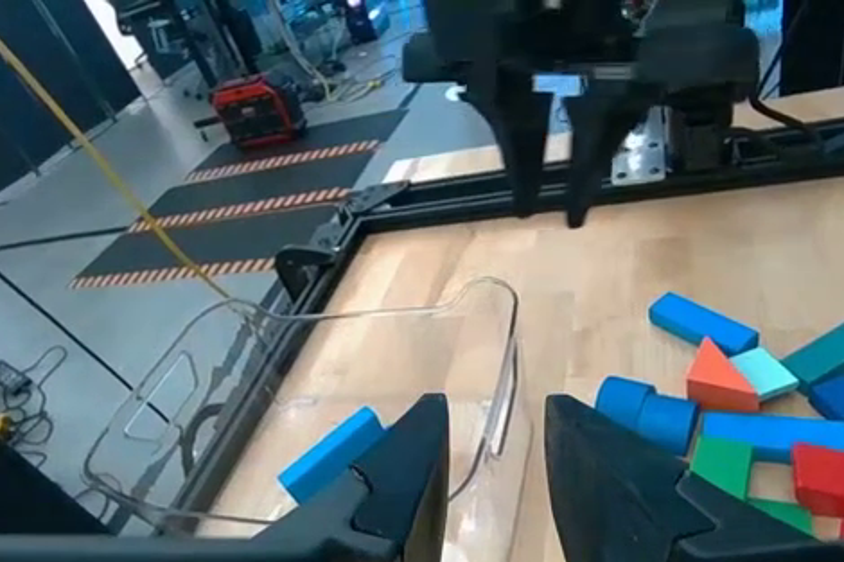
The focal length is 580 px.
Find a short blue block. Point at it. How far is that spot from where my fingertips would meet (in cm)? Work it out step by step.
Where the fingertips would meet: at (496, 431), depth ≈ 11.0 cm
Short blue block: at (360, 431), depth ≈ 38.9 cm
Ahead = object depth - fingertip depth = 38.9 - 11.0 = 27.9 cm
Right of the fingertips ≈ -6.5 cm
Down from the fingertips ≈ 4.9 cm
Total distance = √(ahead² + right² + down²) = √(27.9² + (-6.5)² + 4.9²) = 29.1 cm
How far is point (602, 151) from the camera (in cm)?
29.7
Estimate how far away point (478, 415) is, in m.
0.422
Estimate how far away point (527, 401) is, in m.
0.419
